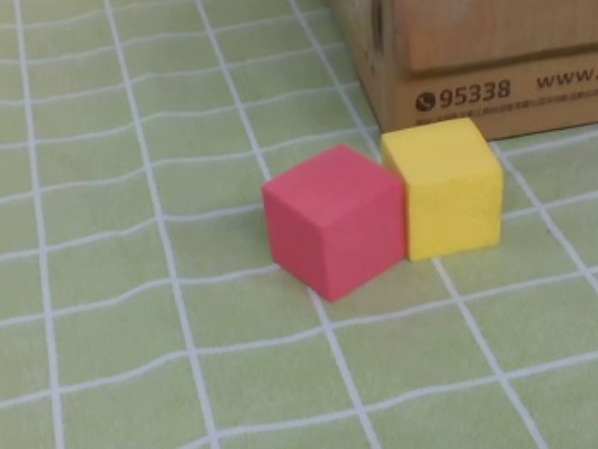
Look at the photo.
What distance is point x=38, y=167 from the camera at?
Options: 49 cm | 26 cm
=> 49 cm
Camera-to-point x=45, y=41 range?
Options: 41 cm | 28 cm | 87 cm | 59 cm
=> 59 cm
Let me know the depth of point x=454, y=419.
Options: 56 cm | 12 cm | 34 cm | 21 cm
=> 34 cm
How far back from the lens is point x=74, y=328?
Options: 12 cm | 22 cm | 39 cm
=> 39 cm
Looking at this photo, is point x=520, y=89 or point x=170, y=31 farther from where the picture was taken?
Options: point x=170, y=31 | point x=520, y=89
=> point x=170, y=31
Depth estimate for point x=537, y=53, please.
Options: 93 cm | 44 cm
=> 44 cm
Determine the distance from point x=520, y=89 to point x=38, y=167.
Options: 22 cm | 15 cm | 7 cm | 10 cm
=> 22 cm
